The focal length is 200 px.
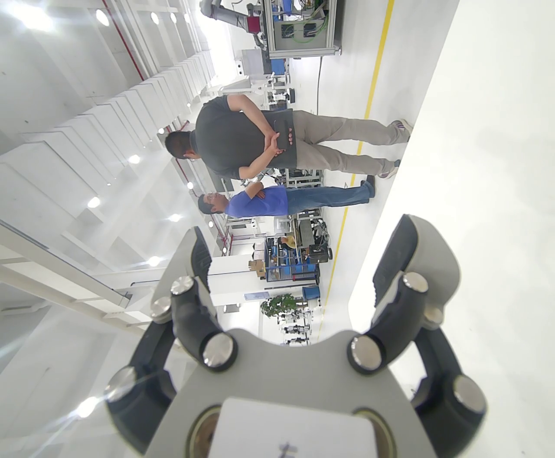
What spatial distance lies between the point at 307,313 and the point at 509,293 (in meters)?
6.682

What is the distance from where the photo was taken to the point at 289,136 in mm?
1260

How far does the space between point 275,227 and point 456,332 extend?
15.490 ft

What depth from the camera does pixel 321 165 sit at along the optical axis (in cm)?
140.9

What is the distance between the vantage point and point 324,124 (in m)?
1.314

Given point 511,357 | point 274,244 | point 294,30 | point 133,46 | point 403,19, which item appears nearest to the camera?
point 511,357

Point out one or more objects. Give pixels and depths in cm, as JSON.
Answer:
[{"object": "floor", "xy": [403, 65], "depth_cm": 135.6}]

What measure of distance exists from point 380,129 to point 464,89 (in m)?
1.187

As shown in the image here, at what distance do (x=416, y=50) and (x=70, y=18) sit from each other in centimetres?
385.9

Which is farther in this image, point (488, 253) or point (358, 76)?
point (358, 76)

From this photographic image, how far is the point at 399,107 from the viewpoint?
4.631 feet

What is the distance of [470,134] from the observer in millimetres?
262

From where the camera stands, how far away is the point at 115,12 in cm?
267.2

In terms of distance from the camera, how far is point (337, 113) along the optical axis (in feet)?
9.361

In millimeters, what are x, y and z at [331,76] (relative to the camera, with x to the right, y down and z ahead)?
(562, -2050, 2867)

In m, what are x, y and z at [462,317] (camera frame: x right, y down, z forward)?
(0.253, 0.155, 0.290)

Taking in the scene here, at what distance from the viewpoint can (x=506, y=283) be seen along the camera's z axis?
22.8 cm

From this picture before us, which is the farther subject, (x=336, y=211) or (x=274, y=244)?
(x=274, y=244)
